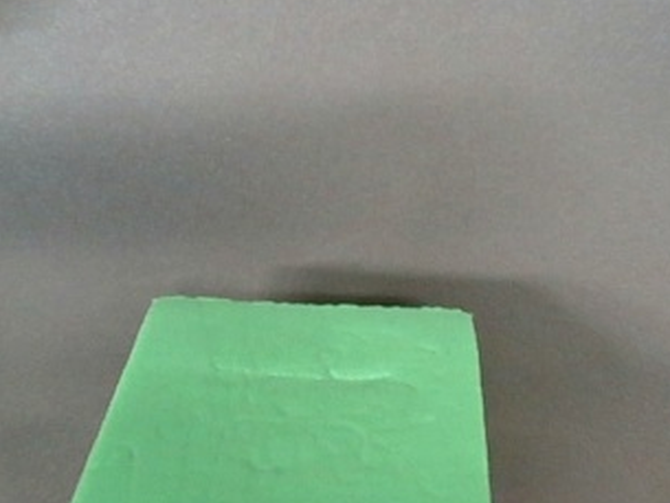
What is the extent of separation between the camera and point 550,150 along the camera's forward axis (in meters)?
0.168

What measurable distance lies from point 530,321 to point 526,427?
0.079 ft

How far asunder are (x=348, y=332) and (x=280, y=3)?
68 mm

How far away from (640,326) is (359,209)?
0.063 meters

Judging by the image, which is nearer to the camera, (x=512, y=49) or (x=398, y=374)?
(x=398, y=374)

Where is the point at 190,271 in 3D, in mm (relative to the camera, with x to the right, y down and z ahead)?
(-32, 4, 188)

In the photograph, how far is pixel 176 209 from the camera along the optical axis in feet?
0.607

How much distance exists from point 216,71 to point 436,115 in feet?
0.151

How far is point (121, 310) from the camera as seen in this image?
194 mm

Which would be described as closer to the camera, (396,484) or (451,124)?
(396,484)

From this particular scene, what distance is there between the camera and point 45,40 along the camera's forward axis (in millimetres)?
179

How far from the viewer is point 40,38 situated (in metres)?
0.179

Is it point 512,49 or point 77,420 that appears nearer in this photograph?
point 512,49

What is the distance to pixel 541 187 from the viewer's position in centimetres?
17.0

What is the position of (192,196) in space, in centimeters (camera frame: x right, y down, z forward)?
(-3.1, -1.2, 18.4)

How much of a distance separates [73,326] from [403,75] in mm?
94

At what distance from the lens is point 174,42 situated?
17.5 cm

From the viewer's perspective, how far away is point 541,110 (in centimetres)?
16.6

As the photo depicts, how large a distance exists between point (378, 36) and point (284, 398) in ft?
0.245

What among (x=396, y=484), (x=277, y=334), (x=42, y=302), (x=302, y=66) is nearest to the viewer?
(x=396, y=484)

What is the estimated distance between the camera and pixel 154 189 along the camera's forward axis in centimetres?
18.5

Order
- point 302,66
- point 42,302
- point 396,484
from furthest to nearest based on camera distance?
point 42,302 > point 302,66 > point 396,484

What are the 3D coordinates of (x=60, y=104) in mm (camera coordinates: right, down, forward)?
(-59, -32, 182)
